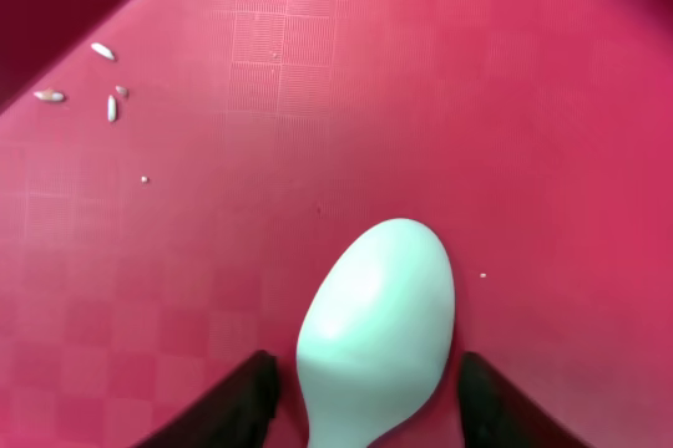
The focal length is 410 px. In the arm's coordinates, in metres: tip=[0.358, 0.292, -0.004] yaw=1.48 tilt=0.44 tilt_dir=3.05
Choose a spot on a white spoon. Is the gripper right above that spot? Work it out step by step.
White spoon: at (375, 330)
Spot straight below the gripper: (364, 371)
Error right in the image ≈ 0.003 m
Error up in the image ≈ 0.011 m
Image right, in the arm's axes = (cos(yaw), sin(yaw)) = (cos(1.48), sin(1.48)) = (0.091, 0.996)
Image up, in the arm's axes = (-sin(yaw), cos(yaw)) = (-0.996, 0.091)
Move = error right × image right + error up × image up = 0.003 × (0.091, 0.996) + 0.011 × (-0.996, 0.091) = (-0.011, 0.004) m
New position = tip + move = (0.358, 0.292) + (-0.011, 0.004) = (0.347, 0.296) m
Length of the move = √((-0.011)² + 0.004²) = 0.012 m
Lined up (within 0.02 m)? 0.012 < 0.02, so yes
